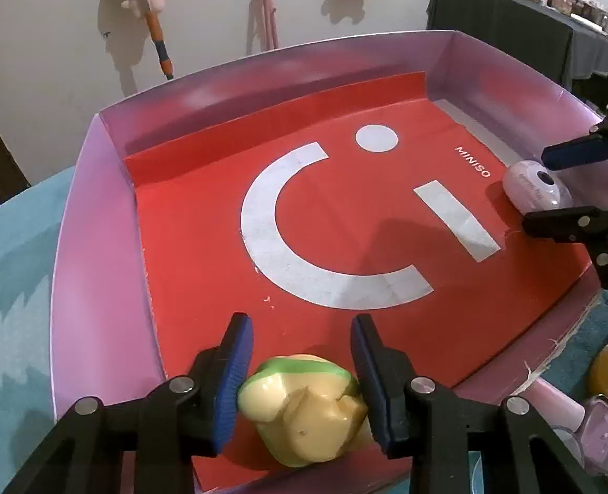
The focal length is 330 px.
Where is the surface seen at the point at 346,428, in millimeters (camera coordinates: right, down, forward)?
(12, 50, 79)

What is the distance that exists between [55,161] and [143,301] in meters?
1.223

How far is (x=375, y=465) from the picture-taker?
0.302ft

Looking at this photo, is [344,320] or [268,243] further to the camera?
[268,243]

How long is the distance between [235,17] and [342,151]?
0.997 m

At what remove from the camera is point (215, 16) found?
0.849m

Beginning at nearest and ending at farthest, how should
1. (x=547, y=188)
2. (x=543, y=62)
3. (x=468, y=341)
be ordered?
1. (x=468, y=341)
2. (x=547, y=188)
3. (x=543, y=62)

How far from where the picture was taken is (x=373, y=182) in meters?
0.205

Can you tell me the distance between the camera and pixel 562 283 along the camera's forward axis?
14.5 centimetres

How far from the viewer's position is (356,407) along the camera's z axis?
0.271 ft

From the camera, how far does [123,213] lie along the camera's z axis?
0.568 ft

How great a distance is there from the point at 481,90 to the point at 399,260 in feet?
0.662

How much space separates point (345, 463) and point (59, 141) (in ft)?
4.275

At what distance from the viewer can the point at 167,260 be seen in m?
0.175

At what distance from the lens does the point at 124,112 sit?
180mm

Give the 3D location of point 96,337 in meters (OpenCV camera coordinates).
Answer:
(-0.075, 0.033, 0.098)

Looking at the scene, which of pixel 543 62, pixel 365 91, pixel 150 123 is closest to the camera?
pixel 150 123

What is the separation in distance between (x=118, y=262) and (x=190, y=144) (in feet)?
0.336

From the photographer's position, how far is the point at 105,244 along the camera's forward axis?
0.449ft

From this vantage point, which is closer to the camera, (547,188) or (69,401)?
(69,401)

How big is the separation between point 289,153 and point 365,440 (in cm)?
19.0

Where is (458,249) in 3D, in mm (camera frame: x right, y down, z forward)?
(87, 2, 169)

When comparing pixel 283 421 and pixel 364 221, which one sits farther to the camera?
pixel 364 221
